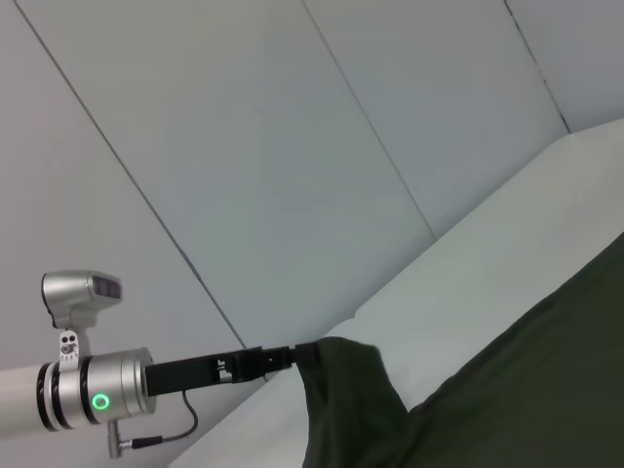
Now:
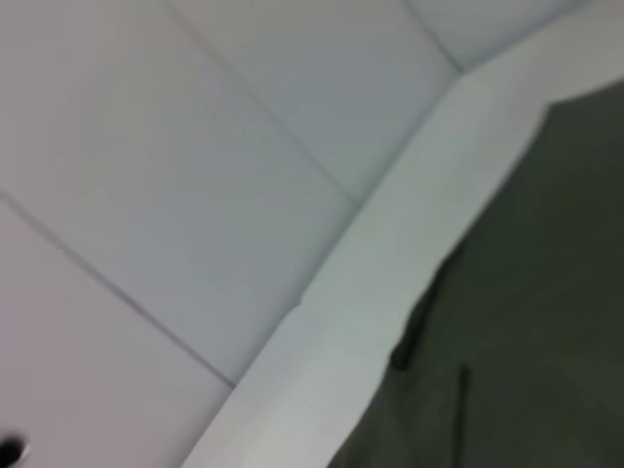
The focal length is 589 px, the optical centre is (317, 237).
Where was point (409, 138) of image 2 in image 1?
[500, 183]
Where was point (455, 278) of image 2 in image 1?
[538, 329]
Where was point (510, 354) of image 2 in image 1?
[597, 422]
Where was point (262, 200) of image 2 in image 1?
[339, 205]
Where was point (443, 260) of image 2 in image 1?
[525, 308]
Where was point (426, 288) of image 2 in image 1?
[502, 332]
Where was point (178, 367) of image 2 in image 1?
[216, 347]
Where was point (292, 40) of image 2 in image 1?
[408, 57]
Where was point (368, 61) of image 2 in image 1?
[477, 96]
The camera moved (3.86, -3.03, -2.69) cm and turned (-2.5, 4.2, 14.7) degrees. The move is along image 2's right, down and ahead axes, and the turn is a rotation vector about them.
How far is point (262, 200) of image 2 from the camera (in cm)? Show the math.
Same point in image 1: (339, 205)
Lens distortion: small
With the camera's turn undone = (339, 205) rotated by (2.5, -4.2, -14.7) degrees = (284, 180)
Shift in x = 284 − 262 = 22 px
Pixels from centre = 284 − 317 = -33 px
Depth = (focal length × move right − pixels from centre × move ahead) / shift = (589 × 3.86 − (-33) × (-2.69)) / 22 = (2273.54 − 88.77) / 22 = 2184.77 / 22 = 99.3 cm
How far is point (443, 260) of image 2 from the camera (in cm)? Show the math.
Same point in image 1: (525, 308)
Lens distortion: small
With the camera's turn undone = (525, 308) rotated by (2.5, -4.2, -14.7) degrees = (485, 233)
Shift in x = 485 − 443 = 42 px
Pixels from centre = 485 − 317 = 168 px
Depth = (focal length × move right − pixels from centre × move ahead) / shift = (589 × 3.86 − 168 × (-2.69)) / 42 = (2273.54 − (-451.92)) / 42 = 2725.46 / 42 = 64.9 cm
